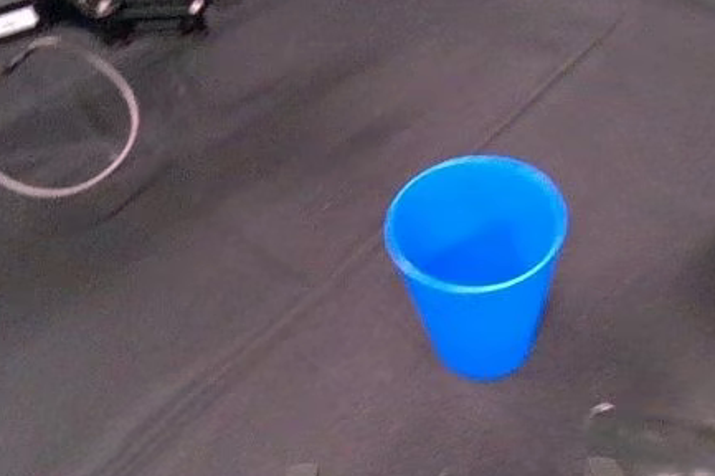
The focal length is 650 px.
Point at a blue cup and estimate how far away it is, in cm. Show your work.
Position in the image: (476, 227)
Endpoints: (439, 353), (495, 158)
Size in pixels = √((495 − 439)² + (353 − 158)²) = 203 px
True size ≈ 8.5 cm
Distance = focal length × true size / size in pixels = 650 × 8.5 / 203 = 27.2 cm
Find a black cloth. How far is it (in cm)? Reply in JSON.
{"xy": [109, 369], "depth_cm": 31.7}
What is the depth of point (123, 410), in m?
0.302
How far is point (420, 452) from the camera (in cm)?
27.2
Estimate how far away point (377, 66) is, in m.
0.438
